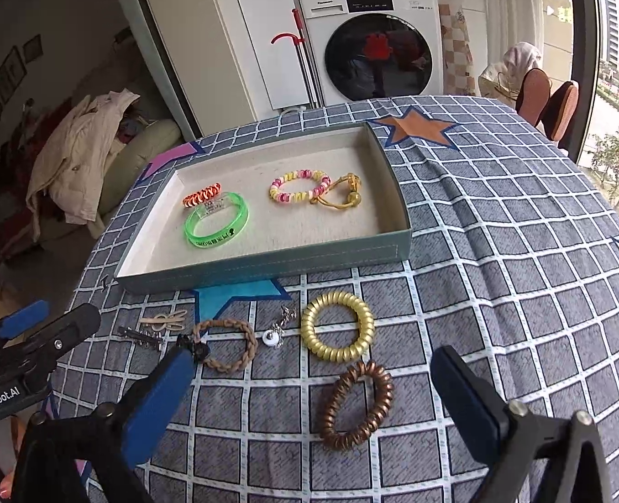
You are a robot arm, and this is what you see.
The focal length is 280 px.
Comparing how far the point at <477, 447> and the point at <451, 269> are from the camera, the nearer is the point at <477, 447>.
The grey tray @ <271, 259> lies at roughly 22.1 cm from the camera.
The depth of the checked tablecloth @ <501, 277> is 18.8 cm.
